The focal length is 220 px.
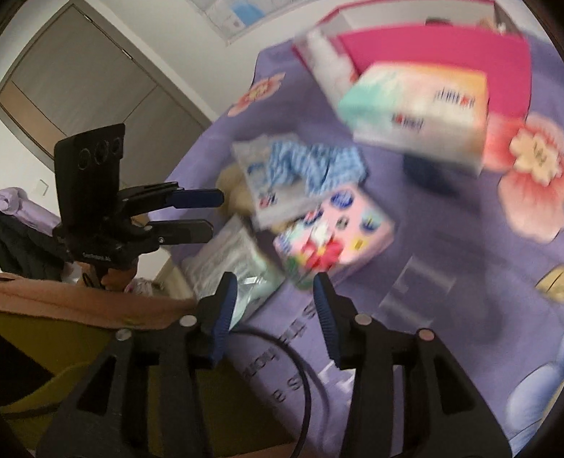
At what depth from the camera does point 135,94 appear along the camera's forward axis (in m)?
0.96

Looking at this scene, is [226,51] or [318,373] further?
[226,51]

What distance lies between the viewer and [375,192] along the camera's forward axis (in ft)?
0.55

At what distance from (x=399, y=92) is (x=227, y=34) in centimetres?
74.7

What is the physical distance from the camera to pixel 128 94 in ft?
3.07

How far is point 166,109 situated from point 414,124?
147.5 centimetres

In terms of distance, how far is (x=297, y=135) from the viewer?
0.27m

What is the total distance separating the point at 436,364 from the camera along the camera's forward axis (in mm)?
53

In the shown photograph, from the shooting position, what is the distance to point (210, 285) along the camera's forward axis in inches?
6.86

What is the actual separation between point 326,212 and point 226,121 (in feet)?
1.33

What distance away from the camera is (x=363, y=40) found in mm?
154

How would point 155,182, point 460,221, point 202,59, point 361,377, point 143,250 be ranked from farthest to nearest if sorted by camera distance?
point 155,182
point 202,59
point 143,250
point 460,221
point 361,377

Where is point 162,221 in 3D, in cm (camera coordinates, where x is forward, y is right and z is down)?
(15.1, -9.0, -0.5)

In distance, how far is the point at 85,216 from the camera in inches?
5.37

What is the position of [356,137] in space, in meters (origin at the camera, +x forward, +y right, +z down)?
(0.195, 0.073, -0.088)

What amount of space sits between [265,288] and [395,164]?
0.15 metres

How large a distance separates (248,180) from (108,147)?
0.476 ft

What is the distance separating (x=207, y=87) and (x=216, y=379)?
133.8cm

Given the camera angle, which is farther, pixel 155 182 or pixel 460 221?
pixel 155 182

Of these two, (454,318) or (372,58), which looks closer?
(454,318)

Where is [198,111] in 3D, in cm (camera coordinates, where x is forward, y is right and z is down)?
(126.9, -55.9, -78.8)

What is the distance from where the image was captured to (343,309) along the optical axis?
0.290 feet

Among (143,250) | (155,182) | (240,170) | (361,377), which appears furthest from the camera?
(155,182)
